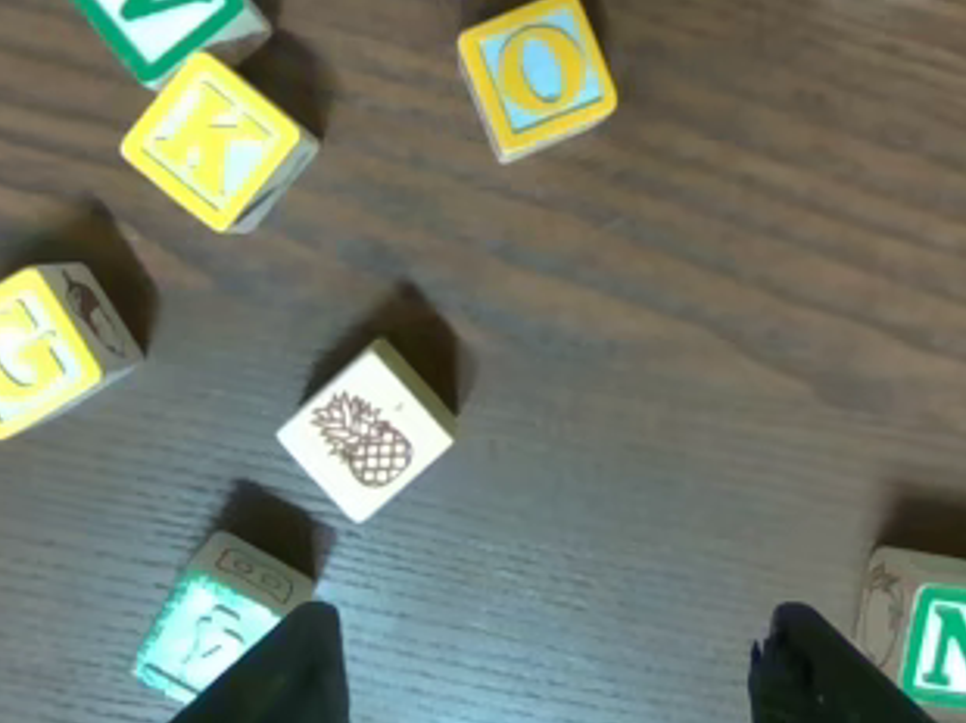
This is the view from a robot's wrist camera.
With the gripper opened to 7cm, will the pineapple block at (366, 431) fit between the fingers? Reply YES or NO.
YES

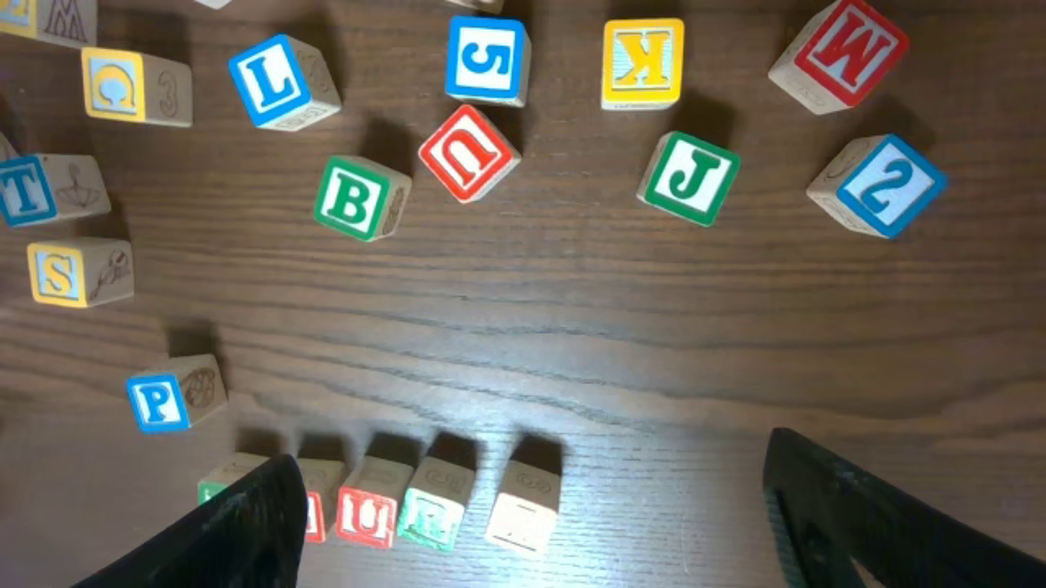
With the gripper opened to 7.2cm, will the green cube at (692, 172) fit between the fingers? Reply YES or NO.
YES

